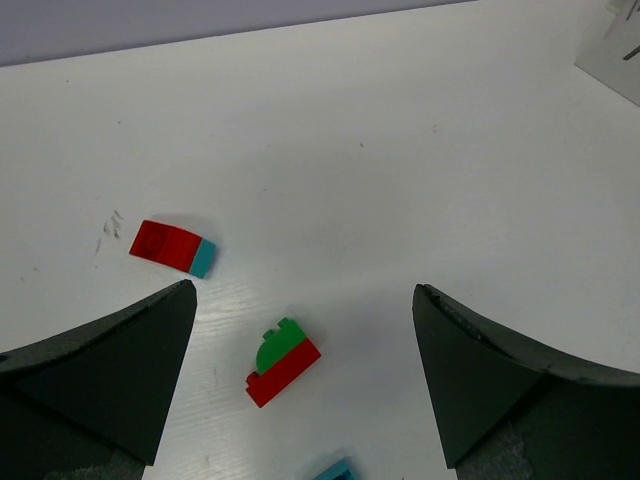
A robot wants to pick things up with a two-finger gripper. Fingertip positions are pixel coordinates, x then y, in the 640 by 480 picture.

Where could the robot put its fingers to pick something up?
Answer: [[163, 280], [187, 223]]

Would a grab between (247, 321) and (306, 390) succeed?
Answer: Yes

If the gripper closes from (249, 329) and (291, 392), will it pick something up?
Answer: Yes

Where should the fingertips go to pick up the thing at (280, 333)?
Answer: [[250, 327], [298, 388]]

